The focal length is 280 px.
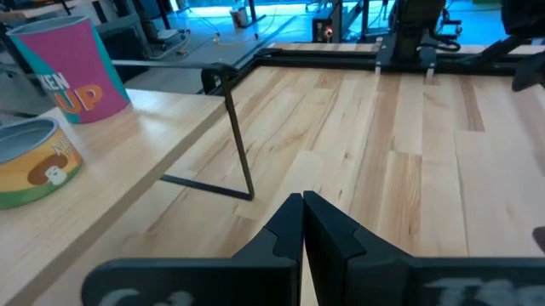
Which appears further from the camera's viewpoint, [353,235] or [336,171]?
[336,171]

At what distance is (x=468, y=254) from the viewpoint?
271 millimetres

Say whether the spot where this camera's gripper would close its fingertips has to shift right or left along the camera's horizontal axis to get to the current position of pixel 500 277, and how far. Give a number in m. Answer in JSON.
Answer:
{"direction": "right", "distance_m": 0.019}

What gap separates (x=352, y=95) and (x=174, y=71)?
300.3 centimetres

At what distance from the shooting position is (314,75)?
654 mm

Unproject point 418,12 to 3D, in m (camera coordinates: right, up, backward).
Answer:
(0.273, 0.275, -0.522)

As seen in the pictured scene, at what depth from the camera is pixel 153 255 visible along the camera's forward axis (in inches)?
12.23

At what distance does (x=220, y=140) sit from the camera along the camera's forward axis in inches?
18.95

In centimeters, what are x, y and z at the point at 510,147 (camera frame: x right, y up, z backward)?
(33.3, 1.2, -38.6)

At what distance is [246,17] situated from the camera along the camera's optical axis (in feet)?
13.726

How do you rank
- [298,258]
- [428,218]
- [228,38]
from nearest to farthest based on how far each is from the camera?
1. [298,258]
2. [428,218]
3. [228,38]

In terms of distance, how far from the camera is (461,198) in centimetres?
32.6

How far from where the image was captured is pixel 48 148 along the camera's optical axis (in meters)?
0.182

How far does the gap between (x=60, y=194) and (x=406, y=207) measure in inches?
13.13

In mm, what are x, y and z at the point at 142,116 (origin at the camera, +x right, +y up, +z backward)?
(-128, 39, -264)

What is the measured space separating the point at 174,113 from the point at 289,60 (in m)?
0.513

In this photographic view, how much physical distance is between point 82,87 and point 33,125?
5.7cm

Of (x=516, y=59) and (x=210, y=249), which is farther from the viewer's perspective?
(x=516, y=59)

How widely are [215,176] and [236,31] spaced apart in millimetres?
4204

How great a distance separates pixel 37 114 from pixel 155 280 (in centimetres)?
345.0

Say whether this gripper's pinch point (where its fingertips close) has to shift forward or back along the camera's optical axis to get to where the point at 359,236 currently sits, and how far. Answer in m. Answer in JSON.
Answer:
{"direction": "back", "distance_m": 0.041}

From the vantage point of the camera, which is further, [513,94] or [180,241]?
[513,94]

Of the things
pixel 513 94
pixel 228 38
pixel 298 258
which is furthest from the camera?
pixel 228 38

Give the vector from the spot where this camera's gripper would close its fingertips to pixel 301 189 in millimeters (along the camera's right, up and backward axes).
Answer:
(25, -25, -258)

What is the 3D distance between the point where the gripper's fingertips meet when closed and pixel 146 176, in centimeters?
13.1

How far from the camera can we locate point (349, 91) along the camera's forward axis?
1.874 feet

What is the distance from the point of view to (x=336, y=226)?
0.075m
